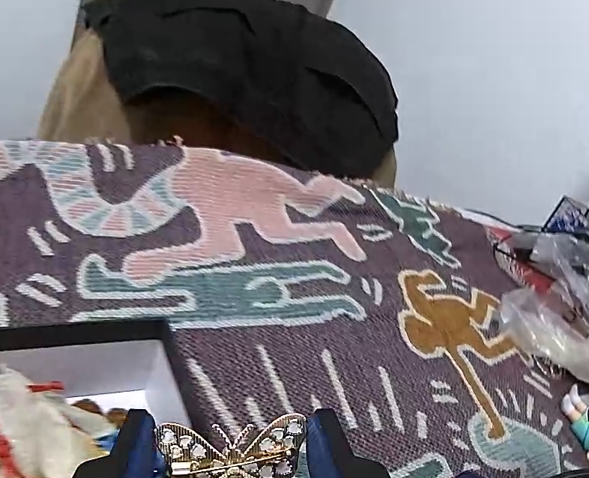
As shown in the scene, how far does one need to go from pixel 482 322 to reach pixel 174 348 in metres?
0.346

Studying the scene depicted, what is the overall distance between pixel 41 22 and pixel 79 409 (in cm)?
151.9

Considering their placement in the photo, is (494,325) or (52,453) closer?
(52,453)

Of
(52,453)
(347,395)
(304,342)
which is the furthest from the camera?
(304,342)

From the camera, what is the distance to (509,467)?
0.292 meters

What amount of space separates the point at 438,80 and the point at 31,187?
1.175 m

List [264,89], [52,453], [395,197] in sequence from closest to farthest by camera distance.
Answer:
[52,453] < [395,197] < [264,89]

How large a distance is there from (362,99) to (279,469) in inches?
24.29

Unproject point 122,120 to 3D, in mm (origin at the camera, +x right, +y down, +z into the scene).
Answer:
(-204, -150, 525)

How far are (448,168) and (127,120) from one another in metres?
0.919

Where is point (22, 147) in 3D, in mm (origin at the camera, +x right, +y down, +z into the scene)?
(-223, -84, 333)

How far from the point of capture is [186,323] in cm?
28.4

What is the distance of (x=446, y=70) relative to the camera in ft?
3.954

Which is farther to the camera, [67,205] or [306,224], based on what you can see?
[306,224]

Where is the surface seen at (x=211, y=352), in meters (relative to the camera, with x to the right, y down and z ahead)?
(-0.050, 0.069, 0.274)

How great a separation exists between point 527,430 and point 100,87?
57.9 centimetres

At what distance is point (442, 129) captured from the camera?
48.14 inches

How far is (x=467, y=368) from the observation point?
1.204ft

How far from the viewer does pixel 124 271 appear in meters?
0.299

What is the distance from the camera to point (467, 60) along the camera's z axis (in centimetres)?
113.8

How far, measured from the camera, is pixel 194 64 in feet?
1.752

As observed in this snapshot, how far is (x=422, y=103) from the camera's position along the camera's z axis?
4.211ft
